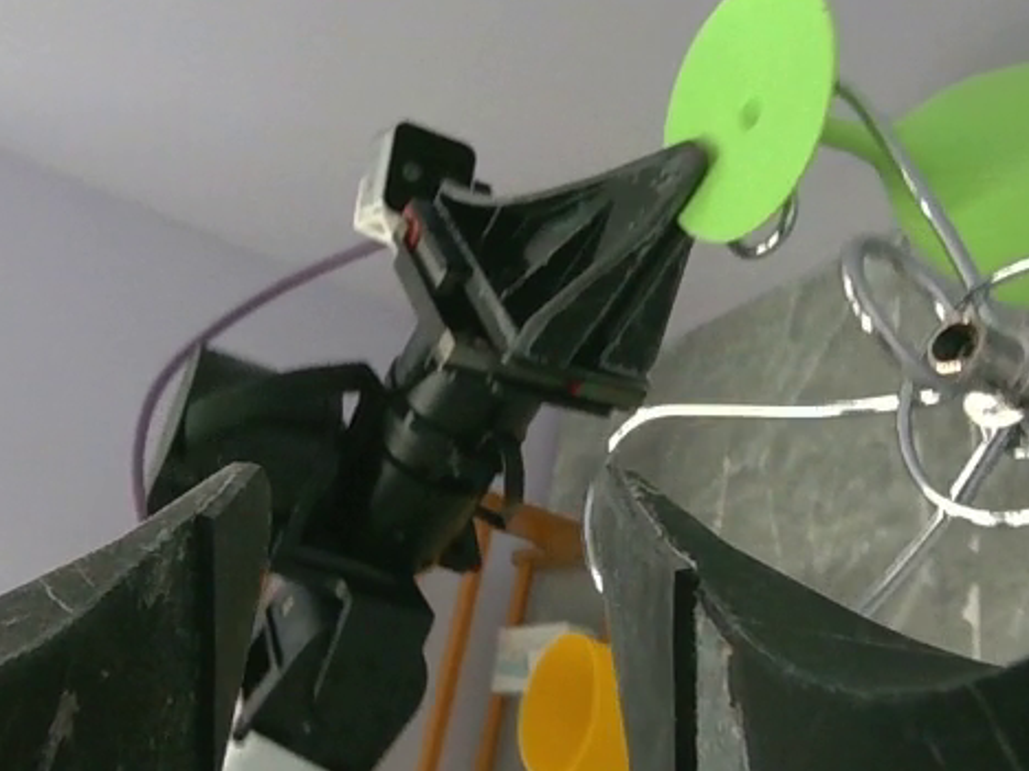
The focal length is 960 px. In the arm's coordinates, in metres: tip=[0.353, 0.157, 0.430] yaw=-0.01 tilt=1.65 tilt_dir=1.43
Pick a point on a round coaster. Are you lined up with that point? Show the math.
Round coaster: pixel (753, 86)
Going straight down, the gripper lands: right of the image
Error right in the image ≈ 0.042 m, after correcting for the viewing angle (in raw pixels, the point is left of the landing spot)
Error up in the image ≈ 0.149 m
Image right, in the arm's axes = (cos(yaw), sin(yaw)) = (cos(-0.01), sin(-0.01)) = (1.000, -0.010)
Image up, in the arm's axes = (-sin(yaw), cos(yaw)) = (0.010, 1.000)
Move = error right * image right + error up * image up = 0.042 * (1.000, -0.010) + 0.149 * (0.010, 1.000) = (0.043, 0.149) m
New position = tip + move = (0.353, 0.157) + (0.043, 0.149) = (0.396, 0.306) m
Length of the move = sqrt(0.043^2 + 0.149^2) = 0.155 m
Lined up (within 0.02 m)? 0.155 >= 0.02, so no
